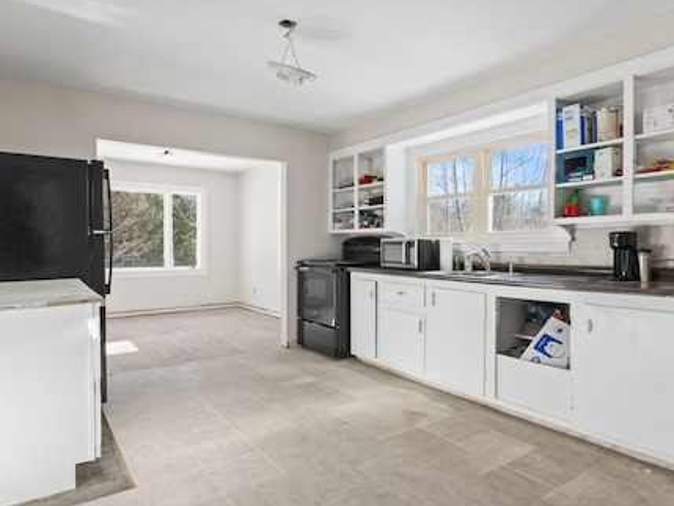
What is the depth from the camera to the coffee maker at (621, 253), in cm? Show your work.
Opposite edges: (622, 230), (625, 280)
Physical span across the view: about 31.1 cm
Apparent span = sqrt((625 - 622)^2 + (280 - 230)^2) = 50 px
Focal length: about 460 px
Distance from the camera = focal length * physical span / apparent span = 460 * 31.1 / 50 = 286.1 cm
